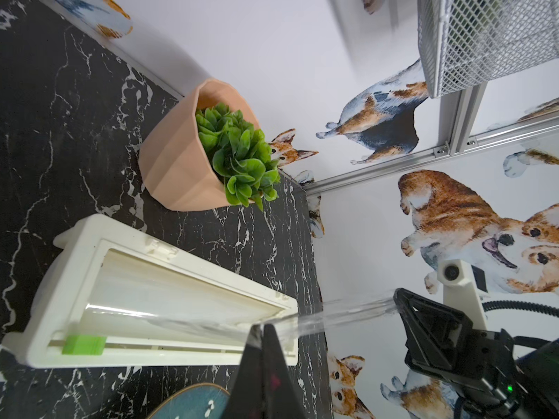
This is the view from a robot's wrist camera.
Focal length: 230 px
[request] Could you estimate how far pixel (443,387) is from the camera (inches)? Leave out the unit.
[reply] 22.7
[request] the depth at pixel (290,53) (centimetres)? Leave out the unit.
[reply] 35.5
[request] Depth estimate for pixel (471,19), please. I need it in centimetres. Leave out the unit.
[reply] 20.3
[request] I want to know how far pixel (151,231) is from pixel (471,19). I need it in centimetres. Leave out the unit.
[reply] 36.8
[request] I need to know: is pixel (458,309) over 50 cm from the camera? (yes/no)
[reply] no
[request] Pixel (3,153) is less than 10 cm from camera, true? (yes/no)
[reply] no
